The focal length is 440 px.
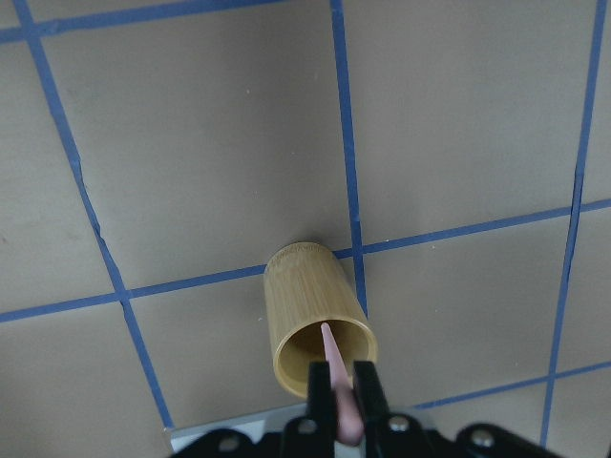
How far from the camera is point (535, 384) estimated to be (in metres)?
0.572

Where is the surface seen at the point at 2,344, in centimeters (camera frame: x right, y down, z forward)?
(-30.8, 11.9, 43.8)

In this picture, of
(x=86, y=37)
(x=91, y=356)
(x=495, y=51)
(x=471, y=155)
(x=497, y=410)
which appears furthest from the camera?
(x=497, y=410)

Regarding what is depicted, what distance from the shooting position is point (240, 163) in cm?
40.0

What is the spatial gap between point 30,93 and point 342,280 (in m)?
0.299

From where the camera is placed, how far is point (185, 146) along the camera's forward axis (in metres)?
0.386

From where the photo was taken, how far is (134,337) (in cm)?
45.6

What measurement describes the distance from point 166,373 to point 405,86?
0.384 metres

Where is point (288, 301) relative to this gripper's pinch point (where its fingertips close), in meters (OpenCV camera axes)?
(-0.029, 0.001, 0.197)

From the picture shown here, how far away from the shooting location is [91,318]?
44.0 centimetres

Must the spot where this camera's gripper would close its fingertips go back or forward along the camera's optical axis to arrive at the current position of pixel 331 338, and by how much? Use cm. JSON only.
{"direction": "forward", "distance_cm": 4.1}

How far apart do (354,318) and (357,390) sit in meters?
0.194

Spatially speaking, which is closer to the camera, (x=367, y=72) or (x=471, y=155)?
(x=367, y=72)

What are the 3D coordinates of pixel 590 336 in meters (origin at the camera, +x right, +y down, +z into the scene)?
(0.351, 0.139, 0.552)

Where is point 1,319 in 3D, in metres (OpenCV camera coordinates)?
(-0.302, 0.091, 0.427)

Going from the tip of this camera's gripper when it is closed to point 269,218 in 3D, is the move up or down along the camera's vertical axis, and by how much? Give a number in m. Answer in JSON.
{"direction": "up", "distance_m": 0.068}

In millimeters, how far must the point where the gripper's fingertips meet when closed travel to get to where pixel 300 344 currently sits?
224

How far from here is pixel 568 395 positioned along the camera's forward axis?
59.0 cm

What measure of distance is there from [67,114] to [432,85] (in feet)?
1.030

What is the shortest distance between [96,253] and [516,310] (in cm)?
45.9

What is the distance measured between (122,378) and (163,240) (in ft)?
0.563

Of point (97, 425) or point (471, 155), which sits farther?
point (97, 425)

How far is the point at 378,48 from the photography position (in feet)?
1.235

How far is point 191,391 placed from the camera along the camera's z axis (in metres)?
0.495

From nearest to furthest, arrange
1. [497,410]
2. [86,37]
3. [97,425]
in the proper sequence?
[86,37] → [97,425] → [497,410]

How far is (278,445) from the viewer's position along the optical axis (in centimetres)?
11.3

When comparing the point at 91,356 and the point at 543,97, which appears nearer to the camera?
the point at 543,97
